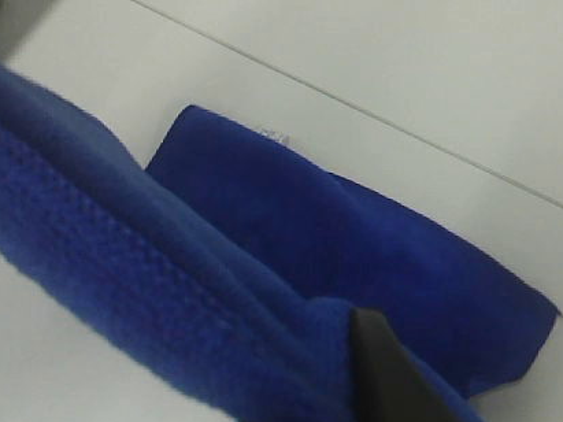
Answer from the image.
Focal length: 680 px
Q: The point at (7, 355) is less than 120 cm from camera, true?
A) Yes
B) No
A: A) Yes
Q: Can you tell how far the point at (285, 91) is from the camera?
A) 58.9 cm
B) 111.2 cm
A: A) 58.9 cm
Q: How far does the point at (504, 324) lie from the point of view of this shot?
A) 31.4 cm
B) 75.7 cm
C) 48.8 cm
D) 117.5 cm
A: C) 48.8 cm
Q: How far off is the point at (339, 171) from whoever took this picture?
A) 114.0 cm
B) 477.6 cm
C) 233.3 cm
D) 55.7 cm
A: D) 55.7 cm
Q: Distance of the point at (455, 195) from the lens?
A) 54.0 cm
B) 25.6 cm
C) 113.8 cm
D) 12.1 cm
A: A) 54.0 cm
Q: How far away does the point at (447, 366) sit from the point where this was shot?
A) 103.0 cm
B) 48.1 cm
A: B) 48.1 cm
